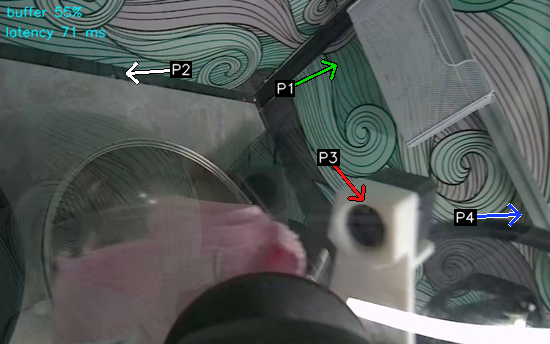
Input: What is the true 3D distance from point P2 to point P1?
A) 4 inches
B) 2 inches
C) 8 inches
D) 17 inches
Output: D
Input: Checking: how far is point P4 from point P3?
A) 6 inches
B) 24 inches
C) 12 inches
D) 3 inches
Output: B
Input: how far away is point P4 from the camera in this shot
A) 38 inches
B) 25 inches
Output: B
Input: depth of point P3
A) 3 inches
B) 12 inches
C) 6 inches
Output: C
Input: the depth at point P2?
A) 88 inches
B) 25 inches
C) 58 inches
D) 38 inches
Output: B
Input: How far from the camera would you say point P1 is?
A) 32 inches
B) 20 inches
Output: A
